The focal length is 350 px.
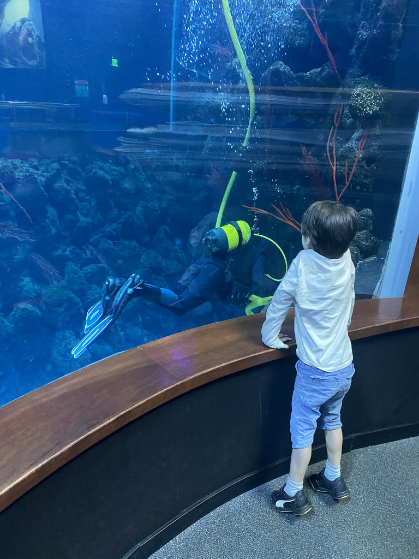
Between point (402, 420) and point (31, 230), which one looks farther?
point (31, 230)

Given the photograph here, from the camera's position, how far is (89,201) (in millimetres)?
2326

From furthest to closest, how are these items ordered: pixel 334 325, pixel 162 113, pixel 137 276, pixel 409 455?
pixel 137 276 > pixel 162 113 > pixel 409 455 > pixel 334 325

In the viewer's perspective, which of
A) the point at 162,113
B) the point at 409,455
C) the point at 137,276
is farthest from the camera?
the point at 137,276

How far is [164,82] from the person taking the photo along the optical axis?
2.05 metres

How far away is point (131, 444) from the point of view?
43.0 inches

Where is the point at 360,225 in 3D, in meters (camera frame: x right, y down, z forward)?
(1.07, -0.38, 2.50)

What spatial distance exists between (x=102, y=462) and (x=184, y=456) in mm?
359

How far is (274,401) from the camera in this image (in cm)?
148

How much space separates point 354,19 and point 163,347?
2211 mm

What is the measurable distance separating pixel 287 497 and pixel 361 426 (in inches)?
23.2

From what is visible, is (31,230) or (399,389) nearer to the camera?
(399,389)

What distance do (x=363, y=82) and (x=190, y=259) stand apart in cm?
158

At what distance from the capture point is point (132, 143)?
83.4 inches

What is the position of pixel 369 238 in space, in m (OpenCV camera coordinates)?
(1.15, -0.30, 2.54)

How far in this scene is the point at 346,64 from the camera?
220 centimetres

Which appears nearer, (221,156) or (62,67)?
(62,67)

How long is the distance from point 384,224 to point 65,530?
244cm

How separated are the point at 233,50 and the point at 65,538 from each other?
7.96ft

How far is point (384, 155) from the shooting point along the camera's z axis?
2342 mm

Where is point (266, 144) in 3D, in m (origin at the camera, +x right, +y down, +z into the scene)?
(0.36, -0.86, 2.26)

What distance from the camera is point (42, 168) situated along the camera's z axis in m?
2.14

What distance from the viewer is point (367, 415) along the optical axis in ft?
5.69
